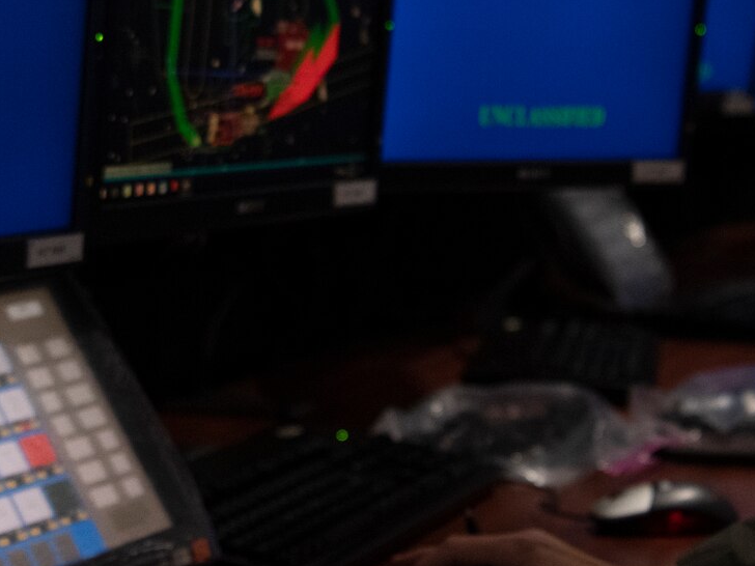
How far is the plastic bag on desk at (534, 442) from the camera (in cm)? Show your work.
Edge pixels: (377, 433), (654, 433)
Physical span ≈ 27.5 cm
Span in the image = 654 − 377 = 277 px
Focal length ≈ 1550 px
Depth = focal length × physical span / span in the image = 1550 × 27.5 / 277 = 153.9 cm
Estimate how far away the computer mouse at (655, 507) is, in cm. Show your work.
Edge pixels: (591, 512), (736, 512)
Physical span ≈ 11.8 cm
Span in the image = 736 − 591 = 145 px
Depth = focal length × physical span / span in the image = 1550 × 11.8 / 145 = 126.1 cm
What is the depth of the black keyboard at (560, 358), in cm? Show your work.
Edge pixels: (475, 351), (656, 372)
Physical span ≈ 20.5 cm
Span in the image = √((656 − 475)² + (372 − 351)²) = 182 px
Depth = focal length × physical span / span in the image = 1550 × 20.5 / 182 = 174.6 cm
